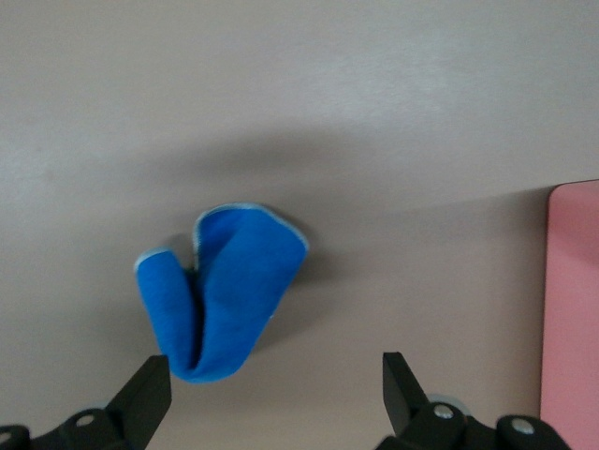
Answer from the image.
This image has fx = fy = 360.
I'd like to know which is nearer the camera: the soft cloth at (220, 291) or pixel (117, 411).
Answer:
pixel (117, 411)
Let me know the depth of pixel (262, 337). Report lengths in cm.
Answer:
approx. 35 centimetres
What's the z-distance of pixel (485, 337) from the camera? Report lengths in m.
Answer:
approx. 0.33 metres
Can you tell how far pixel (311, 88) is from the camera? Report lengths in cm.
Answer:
approx. 28 centimetres
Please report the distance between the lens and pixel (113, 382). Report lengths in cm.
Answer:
approx. 37 centimetres
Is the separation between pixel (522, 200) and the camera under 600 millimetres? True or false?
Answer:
true
